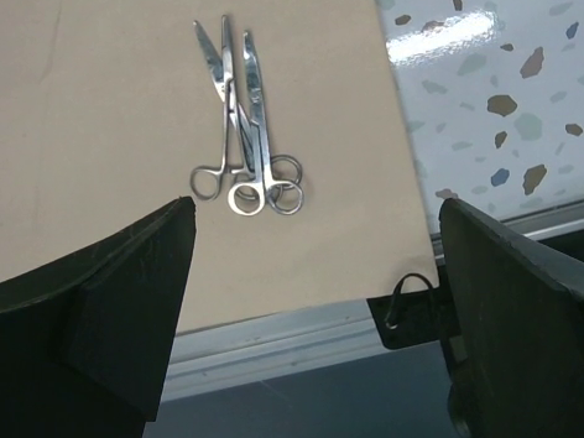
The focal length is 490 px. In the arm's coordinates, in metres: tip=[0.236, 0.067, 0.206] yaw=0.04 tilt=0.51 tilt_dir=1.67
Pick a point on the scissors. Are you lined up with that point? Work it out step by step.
Scissors: at (219, 64)
Where the gripper would land: (329, 73)
Error right in the image ≈ -0.075 m
Error up in the image ≈ 0.006 m
Image right, in the arm's axes = (cos(yaw), sin(yaw)) = (cos(0.04), sin(0.04)) = (0.999, 0.040)
Image up, in the arm's axes = (-sin(yaw), cos(yaw)) = (-0.040, 0.999)
Move = error right × image right + error up × image up = -0.075 × (0.999, 0.040) + 0.006 × (-0.040, 0.999) = (-0.075, 0.003) m
Goal = tip + move = (0.236, 0.067) + (-0.075, 0.003) = (0.161, 0.070) m
Length of the move = √((-0.075)² + 0.003²) = 0.075 m
Lined up (within 0.02 m)? 0.075 ≥ 0.02, so no
